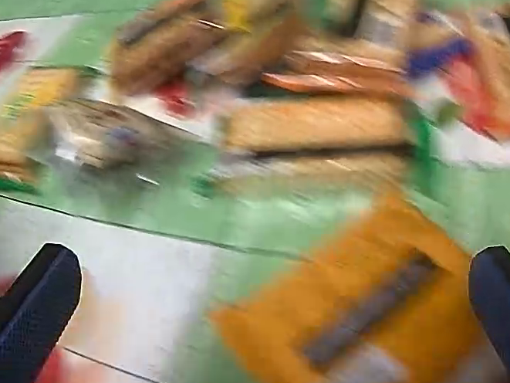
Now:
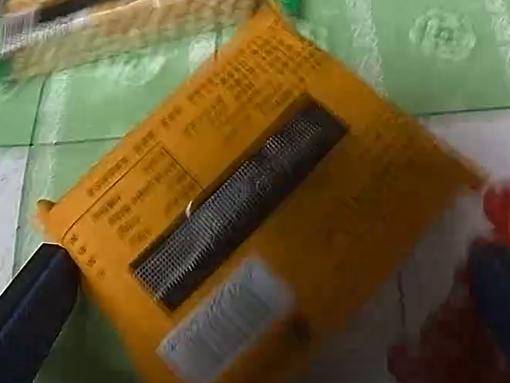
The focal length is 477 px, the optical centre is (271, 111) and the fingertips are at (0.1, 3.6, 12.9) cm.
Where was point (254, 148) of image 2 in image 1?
[382, 279]
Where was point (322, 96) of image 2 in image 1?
[431, 253]
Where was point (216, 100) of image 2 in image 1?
[359, 247]
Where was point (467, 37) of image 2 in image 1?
out of view
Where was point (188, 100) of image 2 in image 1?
[341, 246]
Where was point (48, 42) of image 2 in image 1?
[254, 178]
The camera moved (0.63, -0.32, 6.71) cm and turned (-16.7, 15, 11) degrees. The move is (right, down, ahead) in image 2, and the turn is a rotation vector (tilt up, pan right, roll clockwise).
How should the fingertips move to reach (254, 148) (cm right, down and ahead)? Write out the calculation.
Match in image 1: (382, 279)
Lens distortion: too large to triangulate
Depth by eye ≈ 11.2 cm
Right of the camera = (x - centre x) * depth / focal length = (254 - 271) * 11.2 / 477 = -0.4 cm
Down from the camera = (y - centre y) * depth / focal length = (148 - 111) * 11.2 / 477 = 0.9 cm
Offset = (right, down, depth) - fingertips = (-0.4, 0.9, 11.2) - (0.1, 3.6, 12.9) = (-0.5, -2.7, -1.7) cm
Between the fingers? no
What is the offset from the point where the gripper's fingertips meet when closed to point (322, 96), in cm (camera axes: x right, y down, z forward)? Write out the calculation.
Match in image 1: (431, 253)
Lens distortion: too large to triangulate
Depth by eye ≈ 11.7 cm
Right of the camera = (x - centre x) * depth / focal length = (322 - 271) * 11.7 / 477 = 1.3 cm
Down from the camera = (y - centre y) * depth / focal length = (96 - 111) * 11.7 / 477 = -0.4 cm
Offset = (right, down, depth) - fingertips = (1.3, -0.4, 11.7) - (0.1, 3.6, 12.9) = (1.2, -4.0, -1.2) cm
Between the fingers? no
